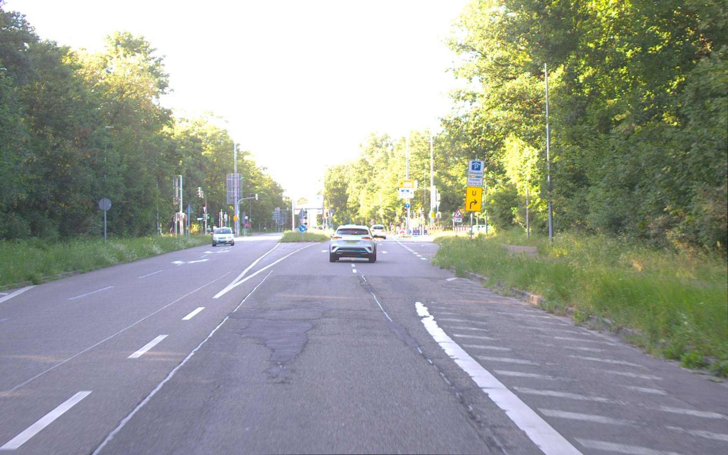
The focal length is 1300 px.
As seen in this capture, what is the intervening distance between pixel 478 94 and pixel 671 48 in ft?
106

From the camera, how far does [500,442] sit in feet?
31.2

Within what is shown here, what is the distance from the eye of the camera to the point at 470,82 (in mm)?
69771

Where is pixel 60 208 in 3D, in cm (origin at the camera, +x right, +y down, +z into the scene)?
(-1738, -84, 7512)

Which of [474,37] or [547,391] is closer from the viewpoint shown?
[547,391]

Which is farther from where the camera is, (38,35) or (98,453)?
(38,35)

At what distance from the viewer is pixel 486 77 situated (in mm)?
67566

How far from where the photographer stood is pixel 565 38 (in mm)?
36302

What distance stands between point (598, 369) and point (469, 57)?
5578cm

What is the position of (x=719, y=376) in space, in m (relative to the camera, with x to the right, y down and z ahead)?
(3.92, 1.67, 14.24)

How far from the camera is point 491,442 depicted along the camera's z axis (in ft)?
31.3

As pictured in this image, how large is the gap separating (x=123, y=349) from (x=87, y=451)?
7.43 m

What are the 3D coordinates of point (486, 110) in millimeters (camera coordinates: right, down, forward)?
(6655, -5927, 69078)

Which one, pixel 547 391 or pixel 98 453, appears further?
pixel 547 391

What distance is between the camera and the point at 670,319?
1702 centimetres

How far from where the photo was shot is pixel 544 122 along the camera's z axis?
6684cm

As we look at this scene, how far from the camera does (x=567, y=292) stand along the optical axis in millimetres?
23702

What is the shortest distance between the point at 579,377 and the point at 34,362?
616 cm

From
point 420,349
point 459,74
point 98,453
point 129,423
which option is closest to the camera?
point 98,453

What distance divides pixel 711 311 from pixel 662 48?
67.9 feet

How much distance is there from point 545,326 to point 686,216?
16.5 m

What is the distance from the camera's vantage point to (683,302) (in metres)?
17.6

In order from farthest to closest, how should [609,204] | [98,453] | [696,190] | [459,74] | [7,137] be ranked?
[459,74]
[7,137]
[609,204]
[696,190]
[98,453]
